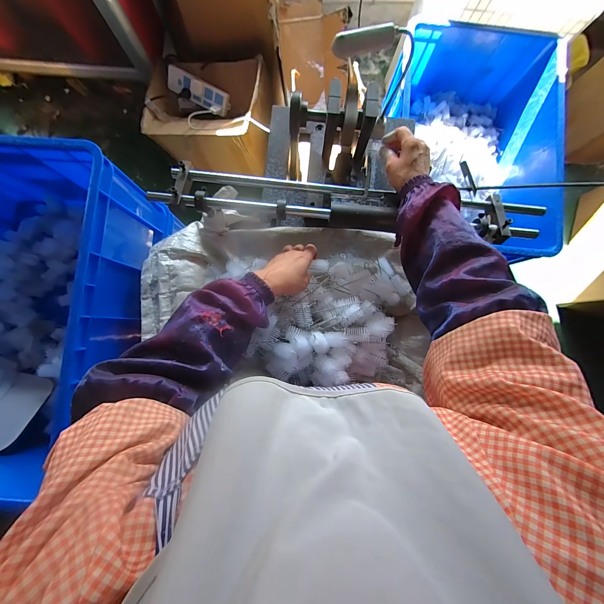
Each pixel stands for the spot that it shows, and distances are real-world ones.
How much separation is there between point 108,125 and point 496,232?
5.540ft

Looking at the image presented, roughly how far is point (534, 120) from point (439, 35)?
34.4 centimetres

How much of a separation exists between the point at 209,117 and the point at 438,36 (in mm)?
818

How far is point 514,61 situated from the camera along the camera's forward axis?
775 mm

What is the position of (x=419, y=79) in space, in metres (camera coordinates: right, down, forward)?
(0.362, -0.688, 0.846)

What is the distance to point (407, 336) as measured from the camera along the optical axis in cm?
55.5

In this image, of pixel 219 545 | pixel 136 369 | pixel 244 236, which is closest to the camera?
pixel 219 545

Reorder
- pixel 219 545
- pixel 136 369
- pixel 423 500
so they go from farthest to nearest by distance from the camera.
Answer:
pixel 136 369 → pixel 423 500 → pixel 219 545

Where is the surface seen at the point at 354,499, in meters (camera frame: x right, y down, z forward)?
(0.032, 0.119, 0.164)

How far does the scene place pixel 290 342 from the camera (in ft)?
1.445

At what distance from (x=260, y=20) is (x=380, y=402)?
49.79 inches

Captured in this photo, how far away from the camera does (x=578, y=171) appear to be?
1.242 m

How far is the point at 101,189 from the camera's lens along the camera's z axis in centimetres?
47.9

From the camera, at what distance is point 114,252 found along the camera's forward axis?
24.03 inches

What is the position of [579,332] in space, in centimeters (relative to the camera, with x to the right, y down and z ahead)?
(110.8, 12.0, 109.4)

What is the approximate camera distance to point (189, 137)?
1024 mm

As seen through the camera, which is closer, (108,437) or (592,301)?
(108,437)

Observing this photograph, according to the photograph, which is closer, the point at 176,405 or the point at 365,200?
the point at 176,405

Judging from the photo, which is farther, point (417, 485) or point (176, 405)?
point (176, 405)

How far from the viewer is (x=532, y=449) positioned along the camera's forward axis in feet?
0.602

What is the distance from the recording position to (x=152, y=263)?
0.568 m

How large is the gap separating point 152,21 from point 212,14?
363 mm

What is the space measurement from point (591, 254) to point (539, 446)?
133.5cm
